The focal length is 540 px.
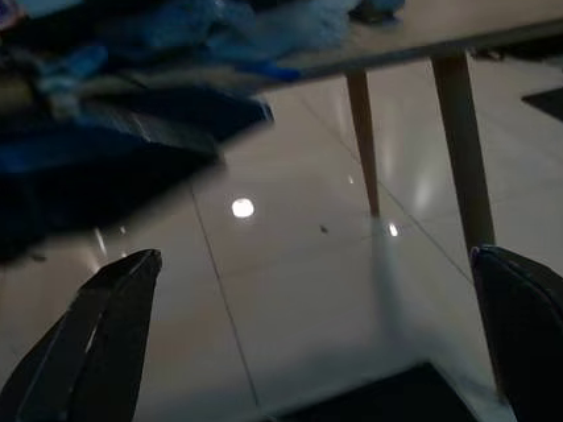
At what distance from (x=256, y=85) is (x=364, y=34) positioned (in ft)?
0.559

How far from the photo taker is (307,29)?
0.582 metres

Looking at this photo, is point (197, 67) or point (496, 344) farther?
point (197, 67)

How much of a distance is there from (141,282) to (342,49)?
54.1 cm

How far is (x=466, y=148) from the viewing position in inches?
30.83

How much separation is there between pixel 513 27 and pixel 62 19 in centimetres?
50.1

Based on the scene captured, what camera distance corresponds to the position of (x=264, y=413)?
1036 millimetres

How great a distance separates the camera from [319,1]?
0.583m

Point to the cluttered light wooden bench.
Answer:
[476,1]

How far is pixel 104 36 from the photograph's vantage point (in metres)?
0.582

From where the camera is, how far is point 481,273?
10.6cm

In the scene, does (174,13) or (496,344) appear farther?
(174,13)

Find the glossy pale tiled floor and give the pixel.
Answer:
(290, 274)

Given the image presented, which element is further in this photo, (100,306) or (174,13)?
(174,13)

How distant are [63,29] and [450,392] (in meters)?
0.896

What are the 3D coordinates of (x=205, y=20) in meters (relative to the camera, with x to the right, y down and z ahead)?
(-0.080, -0.201, 0.556)

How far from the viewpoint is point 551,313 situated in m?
0.082

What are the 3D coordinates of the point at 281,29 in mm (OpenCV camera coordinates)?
(0, -196, 571)

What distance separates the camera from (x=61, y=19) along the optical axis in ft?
1.830
